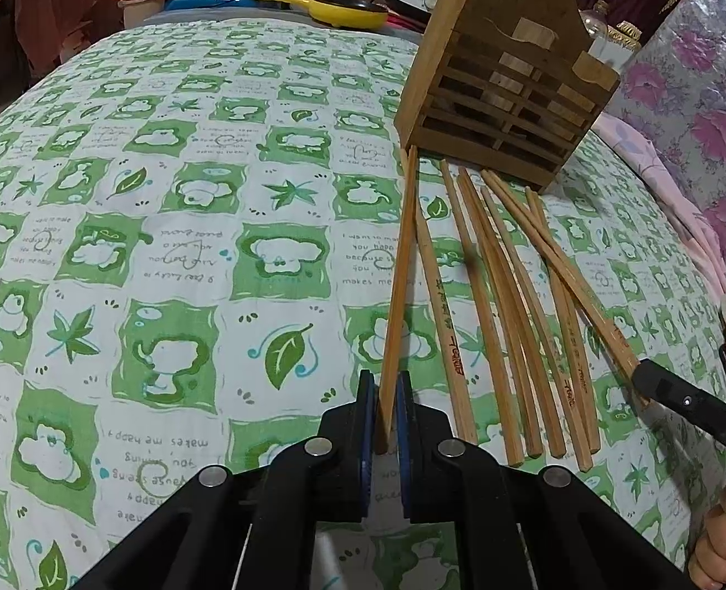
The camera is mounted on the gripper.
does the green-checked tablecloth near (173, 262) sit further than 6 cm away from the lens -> yes
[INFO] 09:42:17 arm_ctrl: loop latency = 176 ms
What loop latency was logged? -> The logged loop latency was 176 ms.
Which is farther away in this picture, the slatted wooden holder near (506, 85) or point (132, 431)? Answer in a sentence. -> The slatted wooden holder near (506, 85) is further away.
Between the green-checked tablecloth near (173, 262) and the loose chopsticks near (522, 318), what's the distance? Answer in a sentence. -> That's roughly 17.5 cm.
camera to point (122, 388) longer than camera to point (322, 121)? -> no
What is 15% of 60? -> It's 9.
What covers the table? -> A white and green checked cloth printed with leaves, cartoon shapes and lettering covers it.
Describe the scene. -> Several wooden chopsticks lie on a patterned table covering in front of a slatted wooden holder. A black two-fingered gripper reaches in from the bottom with a chopstick between its fingers, and another dark gripper tip is at the right by a chopstick. Some other items sit at the far edge of the table.
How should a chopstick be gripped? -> Close the fingers gently around its middle, across its narrow width, so that it doesn't roll or slip.
